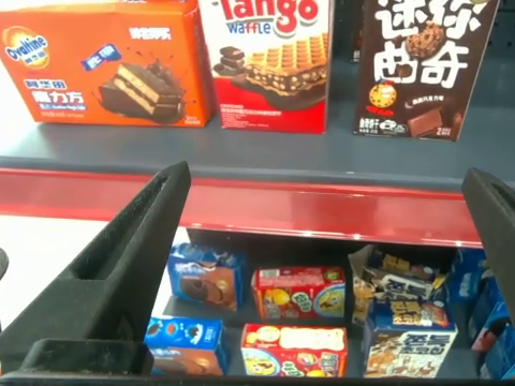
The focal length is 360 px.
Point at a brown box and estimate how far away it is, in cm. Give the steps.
Position in the image: (422, 64)
Opposite edges: (360, 61), (478, 71)
Size in the image = √((478 - 360)² + (71 - 61)²) = 118 px
Real size ≈ 9.0 cm
Distance from the camera = focal length · real size / size in the image = 360 · 9.0 / 118 = 27.5 cm
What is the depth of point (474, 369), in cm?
56.9
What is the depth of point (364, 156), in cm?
29.5
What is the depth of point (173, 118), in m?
0.327
